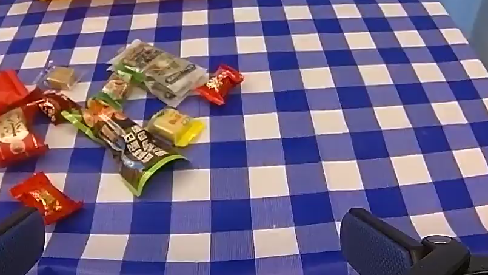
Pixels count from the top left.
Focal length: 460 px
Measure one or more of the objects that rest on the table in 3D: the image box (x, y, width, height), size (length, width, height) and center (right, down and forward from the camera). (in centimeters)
1. black green snack packet: [80, 98, 106, 98], [10.4, 4.0, 2.5], [-9.5, 0.4, 33.9] cm
2. clear plastic snack packet: [144, 61, 63, 46], [5.2, 2.7, 1.9], [-5.6, -4.4, 38.4] cm
3. red snack packet: [194, 64, 50, 42], [3.5, 2.3, 1.7], [-2.0, -4.4, 38.6] cm

